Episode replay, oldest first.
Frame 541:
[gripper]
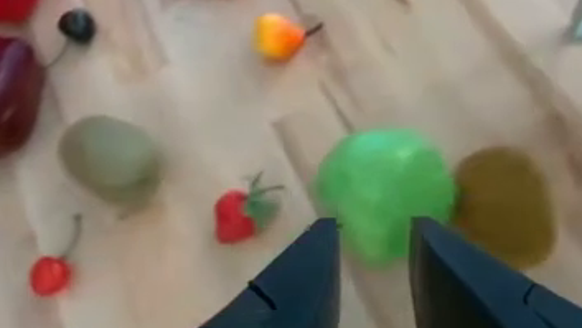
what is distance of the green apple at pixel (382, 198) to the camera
0.284 m.
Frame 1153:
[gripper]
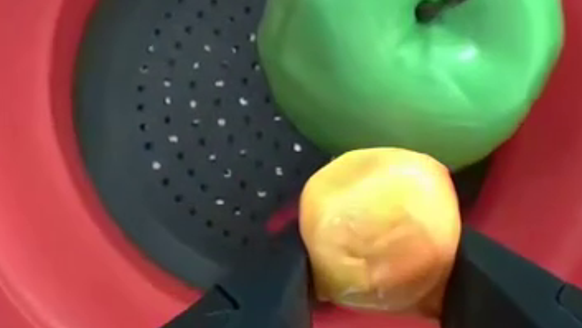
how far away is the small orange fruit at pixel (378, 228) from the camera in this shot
0.086 m.
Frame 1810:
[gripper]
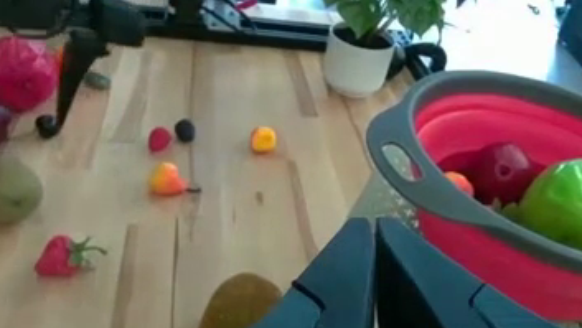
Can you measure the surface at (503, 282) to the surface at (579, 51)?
3.638 m.
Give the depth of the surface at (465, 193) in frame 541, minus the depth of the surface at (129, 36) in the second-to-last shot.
0.126 m.
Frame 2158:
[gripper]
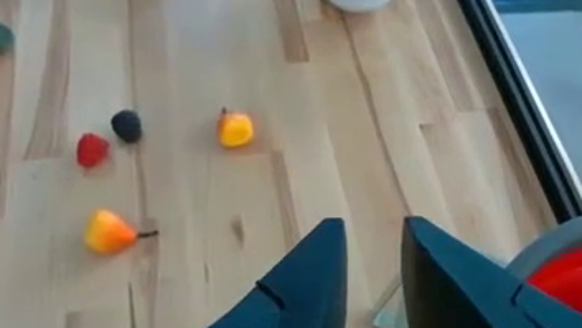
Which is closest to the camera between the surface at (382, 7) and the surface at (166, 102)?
The surface at (166, 102).
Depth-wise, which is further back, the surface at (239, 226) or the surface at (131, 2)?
The surface at (131, 2).
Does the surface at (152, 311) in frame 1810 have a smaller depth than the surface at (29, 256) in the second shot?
No.
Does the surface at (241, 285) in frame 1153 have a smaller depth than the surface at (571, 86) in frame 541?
Yes.
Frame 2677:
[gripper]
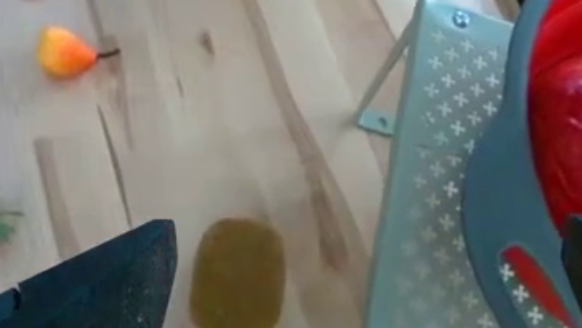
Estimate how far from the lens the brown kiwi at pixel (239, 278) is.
0.311 m.
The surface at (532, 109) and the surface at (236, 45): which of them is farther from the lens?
The surface at (236, 45).
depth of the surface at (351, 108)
0.401 m.
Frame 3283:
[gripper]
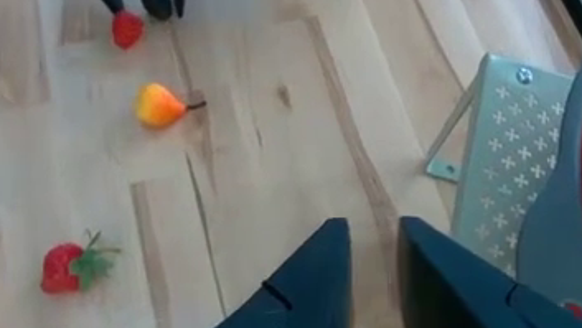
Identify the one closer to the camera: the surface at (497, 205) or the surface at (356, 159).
The surface at (497, 205).
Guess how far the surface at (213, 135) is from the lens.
0.412 m.
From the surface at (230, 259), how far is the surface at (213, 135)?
0.095 m.
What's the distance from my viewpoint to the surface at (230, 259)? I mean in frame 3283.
0.379 m.
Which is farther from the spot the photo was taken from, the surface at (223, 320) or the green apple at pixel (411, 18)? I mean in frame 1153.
The green apple at pixel (411, 18).
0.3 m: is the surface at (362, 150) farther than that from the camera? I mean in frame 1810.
Yes.
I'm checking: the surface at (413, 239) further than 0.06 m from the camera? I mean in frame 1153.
Yes.
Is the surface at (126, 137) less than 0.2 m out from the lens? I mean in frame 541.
No.
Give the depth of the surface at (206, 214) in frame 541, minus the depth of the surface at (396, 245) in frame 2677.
0.128 m.
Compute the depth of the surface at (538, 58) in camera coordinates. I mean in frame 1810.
3.296 m.
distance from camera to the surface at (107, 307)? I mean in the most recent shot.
0.365 m.
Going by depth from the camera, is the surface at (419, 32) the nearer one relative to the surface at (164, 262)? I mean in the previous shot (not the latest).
No.
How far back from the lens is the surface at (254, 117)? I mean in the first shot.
0.376 m.
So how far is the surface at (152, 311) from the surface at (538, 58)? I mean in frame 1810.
3.414 m.
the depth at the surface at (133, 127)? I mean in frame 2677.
0.370 m.
